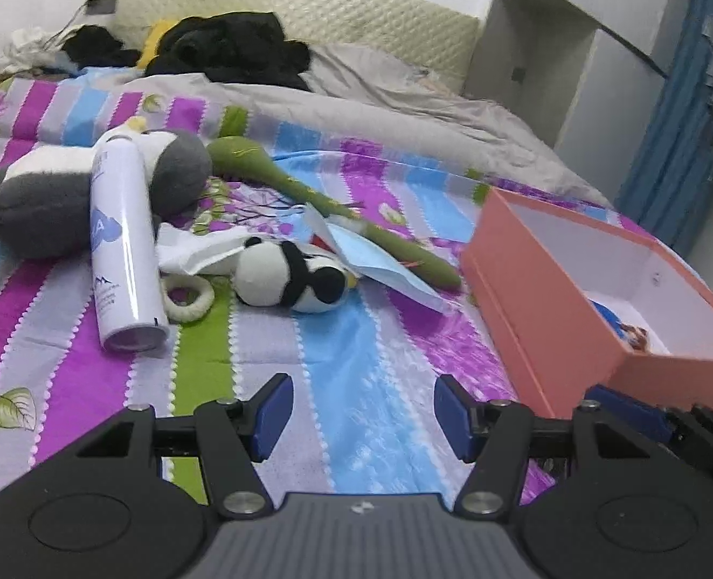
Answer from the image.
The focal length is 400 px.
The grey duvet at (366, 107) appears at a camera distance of 0.773 m.
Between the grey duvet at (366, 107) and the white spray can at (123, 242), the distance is 0.625 m.
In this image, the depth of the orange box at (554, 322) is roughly 0.310 m.
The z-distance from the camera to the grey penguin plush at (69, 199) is 0.304 m.
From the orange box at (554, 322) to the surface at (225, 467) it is 0.309 m.
